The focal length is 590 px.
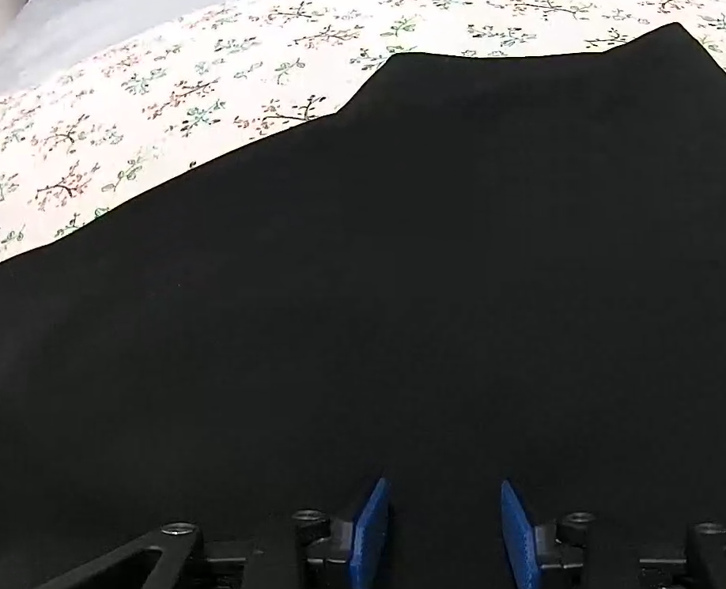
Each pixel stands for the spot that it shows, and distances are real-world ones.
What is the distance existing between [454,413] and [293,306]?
7.0 cm

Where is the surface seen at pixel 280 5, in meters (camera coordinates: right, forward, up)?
(-0.081, 0.483, 0.262)

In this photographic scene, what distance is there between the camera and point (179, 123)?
356mm

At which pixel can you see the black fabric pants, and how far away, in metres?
(429, 290), 0.192 metres

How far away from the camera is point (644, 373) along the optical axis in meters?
0.154

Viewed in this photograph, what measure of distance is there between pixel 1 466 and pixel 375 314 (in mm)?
148

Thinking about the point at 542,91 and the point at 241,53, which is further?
the point at 241,53

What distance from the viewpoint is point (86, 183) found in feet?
1.101

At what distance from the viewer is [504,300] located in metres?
0.183

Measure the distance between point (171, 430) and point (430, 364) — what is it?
83mm

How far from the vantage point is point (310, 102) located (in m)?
0.332

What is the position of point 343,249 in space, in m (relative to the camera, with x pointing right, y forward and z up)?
(-0.007, 0.215, 0.017)

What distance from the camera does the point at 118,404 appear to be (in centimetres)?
18.6

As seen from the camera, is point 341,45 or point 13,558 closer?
point 13,558

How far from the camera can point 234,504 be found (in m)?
0.146

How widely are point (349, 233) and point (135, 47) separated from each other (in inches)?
17.02

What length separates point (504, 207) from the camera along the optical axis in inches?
8.47
